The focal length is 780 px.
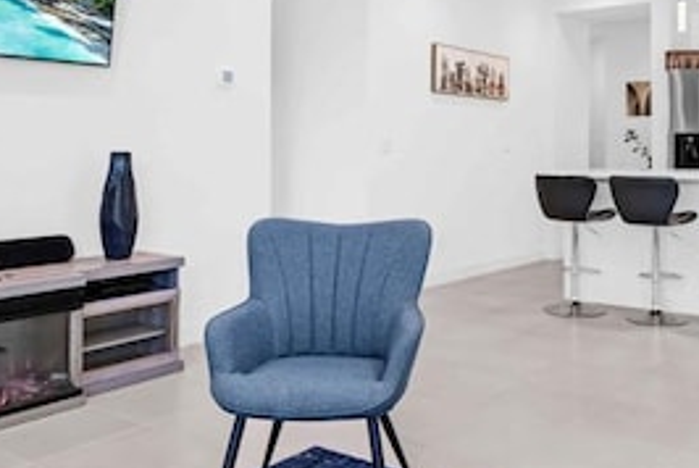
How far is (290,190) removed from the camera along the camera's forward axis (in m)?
6.39

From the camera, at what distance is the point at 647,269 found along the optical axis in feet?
16.8

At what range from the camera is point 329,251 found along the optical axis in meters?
2.79

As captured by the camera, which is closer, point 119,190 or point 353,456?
point 353,456

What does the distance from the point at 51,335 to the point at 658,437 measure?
2608mm

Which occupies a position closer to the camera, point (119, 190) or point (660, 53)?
point (119, 190)

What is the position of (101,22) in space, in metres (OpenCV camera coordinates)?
(-1.22, -1.08, 4.02)

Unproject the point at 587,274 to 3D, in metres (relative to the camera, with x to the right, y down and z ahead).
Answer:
(1.69, 0.28, 5.43)

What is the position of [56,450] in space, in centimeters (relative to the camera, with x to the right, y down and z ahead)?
(-106, 78, 320)

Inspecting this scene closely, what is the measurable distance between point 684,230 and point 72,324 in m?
3.64

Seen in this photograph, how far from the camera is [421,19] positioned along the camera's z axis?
6.12m

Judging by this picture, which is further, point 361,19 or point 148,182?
point 361,19

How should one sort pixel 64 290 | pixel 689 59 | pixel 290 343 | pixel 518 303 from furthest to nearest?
pixel 689 59
pixel 518 303
pixel 64 290
pixel 290 343

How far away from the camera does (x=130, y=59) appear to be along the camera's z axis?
4.27 meters

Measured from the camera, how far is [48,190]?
4.02m

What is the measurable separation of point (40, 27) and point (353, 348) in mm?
2252

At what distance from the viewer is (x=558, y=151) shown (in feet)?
25.4

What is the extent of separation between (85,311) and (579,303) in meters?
3.22

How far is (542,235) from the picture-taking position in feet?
25.2

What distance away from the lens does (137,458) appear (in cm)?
308

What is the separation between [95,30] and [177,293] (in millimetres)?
1377

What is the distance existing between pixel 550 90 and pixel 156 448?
5.68 meters

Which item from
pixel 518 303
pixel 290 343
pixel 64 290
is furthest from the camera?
pixel 518 303
